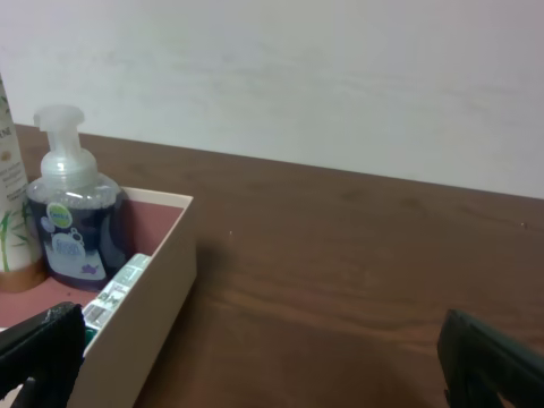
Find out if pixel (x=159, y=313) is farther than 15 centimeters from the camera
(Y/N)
Y
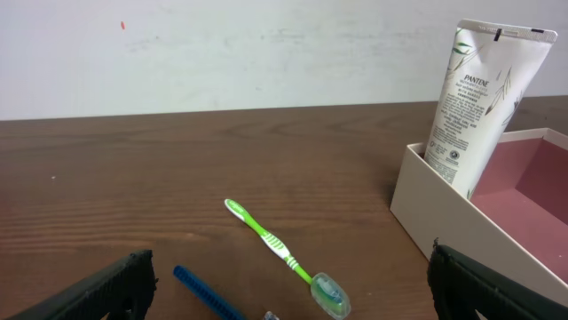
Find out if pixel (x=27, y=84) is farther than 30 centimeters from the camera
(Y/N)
Y
